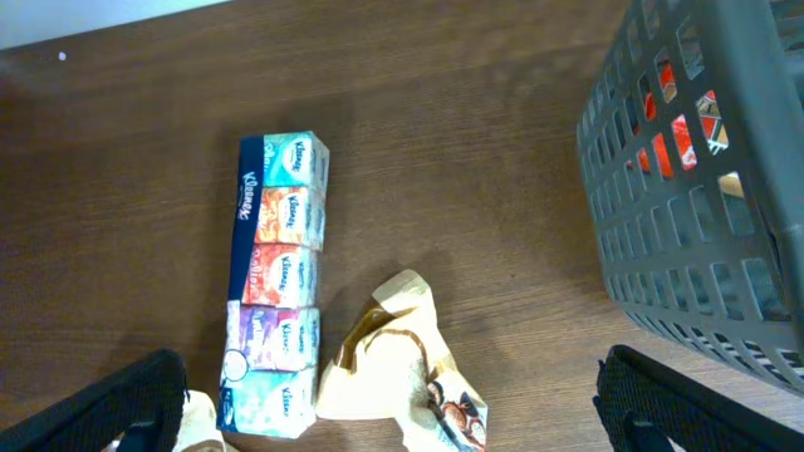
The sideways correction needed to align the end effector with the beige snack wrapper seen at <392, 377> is 9 millimeters left.
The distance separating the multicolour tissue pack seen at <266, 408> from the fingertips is 293 millimeters.
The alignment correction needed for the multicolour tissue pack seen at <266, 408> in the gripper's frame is 113 millimeters left and 213 millimeters down.
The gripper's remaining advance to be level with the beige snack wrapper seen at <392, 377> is 189 millimeters.
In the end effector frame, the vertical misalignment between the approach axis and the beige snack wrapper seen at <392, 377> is 200 millimeters down.
